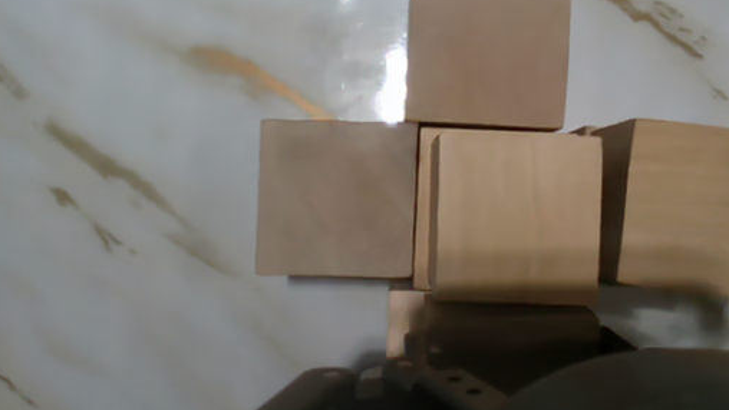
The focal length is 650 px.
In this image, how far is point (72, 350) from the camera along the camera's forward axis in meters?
0.31

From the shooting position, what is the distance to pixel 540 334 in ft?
0.58

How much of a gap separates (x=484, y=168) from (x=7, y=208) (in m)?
0.23

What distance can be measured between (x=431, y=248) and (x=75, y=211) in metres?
0.18

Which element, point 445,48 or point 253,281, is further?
point 253,281

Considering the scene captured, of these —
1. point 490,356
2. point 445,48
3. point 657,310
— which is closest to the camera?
point 490,356

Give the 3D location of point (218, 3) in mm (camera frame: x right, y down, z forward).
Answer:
(-67, -93, 301)

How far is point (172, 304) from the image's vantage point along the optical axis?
0.999 ft

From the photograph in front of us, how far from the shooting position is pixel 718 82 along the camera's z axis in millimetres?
288

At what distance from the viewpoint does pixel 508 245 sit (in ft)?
0.63

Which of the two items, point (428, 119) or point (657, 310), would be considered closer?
point (428, 119)

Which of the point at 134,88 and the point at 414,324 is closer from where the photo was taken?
the point at 414,324

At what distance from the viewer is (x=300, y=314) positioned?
301 millimetres

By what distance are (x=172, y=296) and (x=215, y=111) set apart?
8.7 centimetres

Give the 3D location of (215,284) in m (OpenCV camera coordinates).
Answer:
(-0.068, 0.037, 0.303)

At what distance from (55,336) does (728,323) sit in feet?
1.01

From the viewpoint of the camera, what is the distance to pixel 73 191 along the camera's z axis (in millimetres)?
306

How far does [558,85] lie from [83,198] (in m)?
0.22

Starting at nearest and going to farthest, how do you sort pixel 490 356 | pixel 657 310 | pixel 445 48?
pixel 490 356, pixel 445 48, pixel 657 310

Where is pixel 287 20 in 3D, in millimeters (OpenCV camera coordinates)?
(-35, -85, 299)

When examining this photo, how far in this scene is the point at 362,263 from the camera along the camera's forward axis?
0.780ft

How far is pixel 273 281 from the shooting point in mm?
302

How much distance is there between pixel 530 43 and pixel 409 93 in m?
0.05
